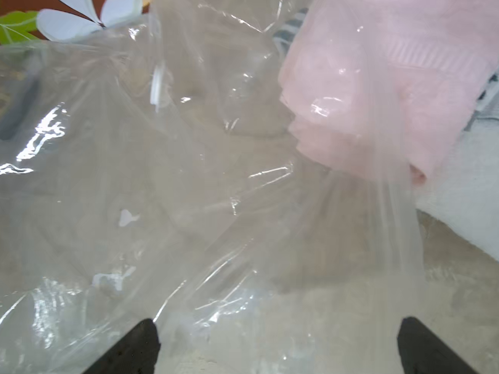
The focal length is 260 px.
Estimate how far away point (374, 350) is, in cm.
21.1
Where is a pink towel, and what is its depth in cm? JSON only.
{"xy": [442, 7], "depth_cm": 20.0}
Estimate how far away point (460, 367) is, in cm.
7.0
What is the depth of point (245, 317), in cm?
24.4
